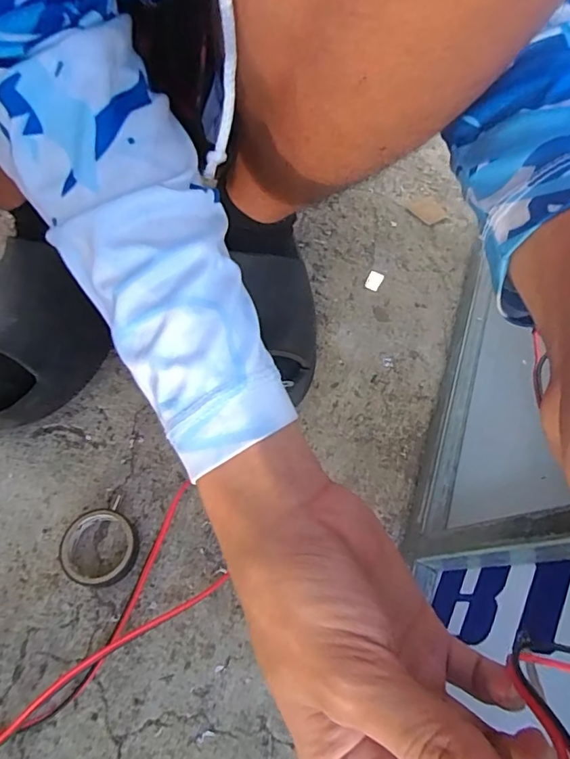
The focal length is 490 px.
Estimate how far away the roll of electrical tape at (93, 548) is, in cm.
35.0
